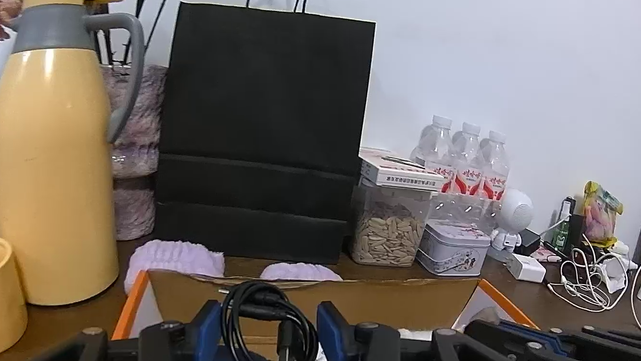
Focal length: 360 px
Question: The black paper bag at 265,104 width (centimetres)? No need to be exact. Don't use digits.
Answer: twenty-five centimetres

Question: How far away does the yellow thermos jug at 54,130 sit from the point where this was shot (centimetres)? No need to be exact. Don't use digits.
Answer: twenty-six centimetres

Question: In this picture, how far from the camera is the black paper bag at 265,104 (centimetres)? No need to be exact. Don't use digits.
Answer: forty-two centimetres

